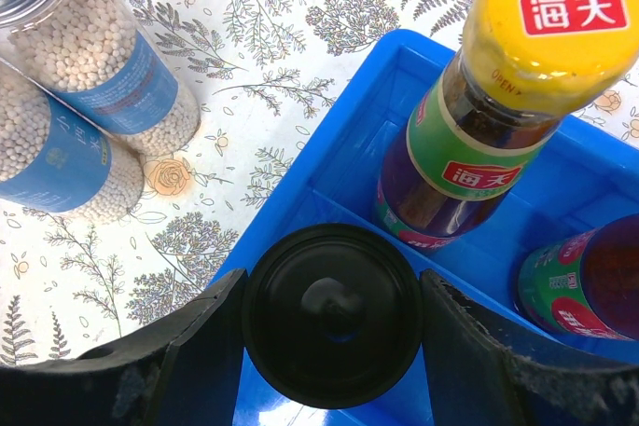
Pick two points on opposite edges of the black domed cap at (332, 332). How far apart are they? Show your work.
Real span: about 6.0 cm
Edges: (332, 224), (332, 408)
Apparent span = 408 - 224 = 184 px
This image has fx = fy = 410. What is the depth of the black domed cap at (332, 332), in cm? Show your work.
Depth = focal length * real span / apparent span = 410 * 6.0 / 184 = 13.4 cm
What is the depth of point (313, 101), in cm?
28.6
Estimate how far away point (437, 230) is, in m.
0.17
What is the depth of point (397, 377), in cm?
13.0
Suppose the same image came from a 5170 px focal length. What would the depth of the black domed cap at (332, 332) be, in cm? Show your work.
Depth = focal length * real span / apparent span = 5170 * 6.0 / 184 = 168.6 cm
